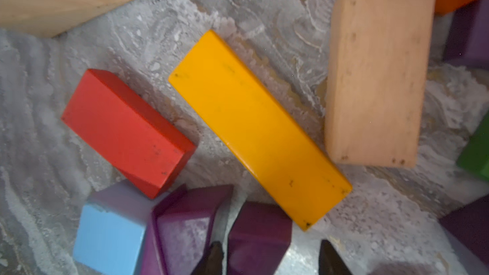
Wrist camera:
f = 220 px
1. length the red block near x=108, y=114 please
62 mm
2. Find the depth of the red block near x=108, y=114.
107 mm
